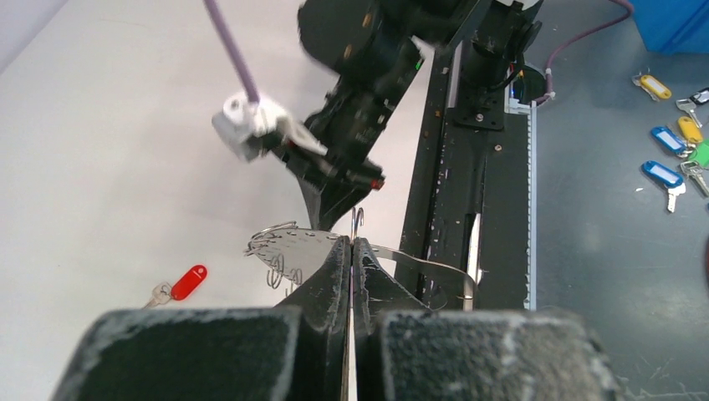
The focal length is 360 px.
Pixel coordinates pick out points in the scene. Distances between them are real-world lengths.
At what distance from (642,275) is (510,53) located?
313 mm

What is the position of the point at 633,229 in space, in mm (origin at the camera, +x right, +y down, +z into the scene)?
(345, 34, 444)

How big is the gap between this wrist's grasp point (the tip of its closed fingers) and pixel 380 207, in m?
0.325

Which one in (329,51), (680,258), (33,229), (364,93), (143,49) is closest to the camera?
(329,51)

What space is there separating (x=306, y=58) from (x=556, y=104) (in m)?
0.400

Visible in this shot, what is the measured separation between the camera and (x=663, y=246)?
432 mm

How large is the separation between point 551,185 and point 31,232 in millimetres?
686

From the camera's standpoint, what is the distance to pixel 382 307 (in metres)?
0.079

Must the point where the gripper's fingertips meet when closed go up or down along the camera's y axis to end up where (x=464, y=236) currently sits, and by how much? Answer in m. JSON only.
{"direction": "down", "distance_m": 0.025}

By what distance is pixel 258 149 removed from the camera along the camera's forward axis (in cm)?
25.2

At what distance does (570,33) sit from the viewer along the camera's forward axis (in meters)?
0.603

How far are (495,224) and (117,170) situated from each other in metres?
0.521

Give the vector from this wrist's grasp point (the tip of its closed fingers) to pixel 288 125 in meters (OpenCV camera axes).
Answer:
(-0.048, -0.073, 0.112)

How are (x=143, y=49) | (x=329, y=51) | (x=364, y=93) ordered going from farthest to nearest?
1. (x=143, y=49)
2. (x=364, y=93)
3. (x=329, y=51)

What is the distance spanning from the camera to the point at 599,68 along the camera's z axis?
1.857 feet

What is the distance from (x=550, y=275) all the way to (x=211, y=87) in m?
0.555

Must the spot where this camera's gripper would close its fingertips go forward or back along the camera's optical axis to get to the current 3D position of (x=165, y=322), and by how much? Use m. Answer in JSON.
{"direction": "back", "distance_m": 0.116}

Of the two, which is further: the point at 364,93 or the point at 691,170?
the point at 691,170

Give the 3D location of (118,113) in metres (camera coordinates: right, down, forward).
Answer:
(-0.370, -0.138, 0.553)

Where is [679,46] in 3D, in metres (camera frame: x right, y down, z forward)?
(0.505, -0.243, 0.557)

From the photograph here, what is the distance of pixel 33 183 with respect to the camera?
49.8 centimetres

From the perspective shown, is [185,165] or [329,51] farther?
[185,165]

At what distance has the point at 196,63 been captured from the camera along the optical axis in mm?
598

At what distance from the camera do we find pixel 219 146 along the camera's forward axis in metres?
0.520

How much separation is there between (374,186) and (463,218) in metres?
0.165

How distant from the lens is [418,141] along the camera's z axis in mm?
521
